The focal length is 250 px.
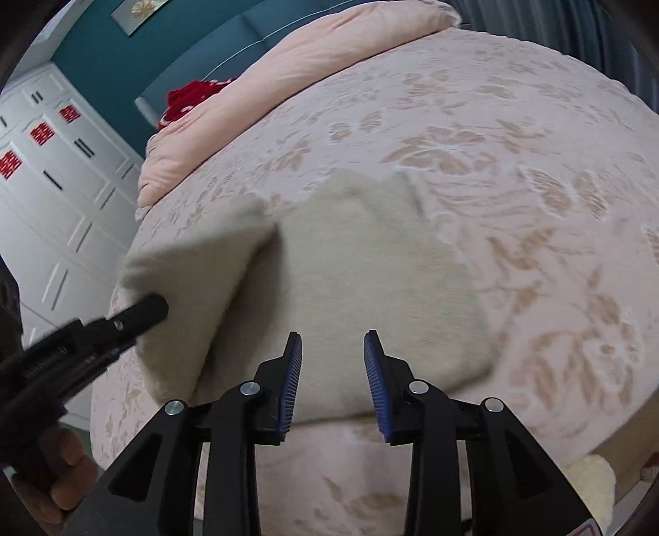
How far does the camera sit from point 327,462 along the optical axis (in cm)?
16.7

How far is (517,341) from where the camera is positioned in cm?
14.8

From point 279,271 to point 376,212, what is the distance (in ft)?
0.409

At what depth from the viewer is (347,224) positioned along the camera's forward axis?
10.85 inches

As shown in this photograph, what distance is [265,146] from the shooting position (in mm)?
581

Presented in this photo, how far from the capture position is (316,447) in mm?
177

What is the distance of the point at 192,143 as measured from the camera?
78.4 cm

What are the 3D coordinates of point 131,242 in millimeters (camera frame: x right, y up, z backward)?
(-1407, 245, -1388)

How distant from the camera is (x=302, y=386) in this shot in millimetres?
203

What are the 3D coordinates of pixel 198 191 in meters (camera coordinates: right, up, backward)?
(-0.395, 0.257, -0.659)

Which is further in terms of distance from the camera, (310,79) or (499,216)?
(310,79)

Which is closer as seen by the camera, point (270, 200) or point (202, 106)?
point (270, 200)

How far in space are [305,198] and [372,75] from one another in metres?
0.576

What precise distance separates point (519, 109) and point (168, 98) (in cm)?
152.2

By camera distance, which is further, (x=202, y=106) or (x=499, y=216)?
(x=202, y=106)

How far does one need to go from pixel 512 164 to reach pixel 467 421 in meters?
0.297

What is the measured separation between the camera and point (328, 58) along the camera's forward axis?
0.728 meters

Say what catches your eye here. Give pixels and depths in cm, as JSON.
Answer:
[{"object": "sweater", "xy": [370, 280], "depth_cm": 22.6}]
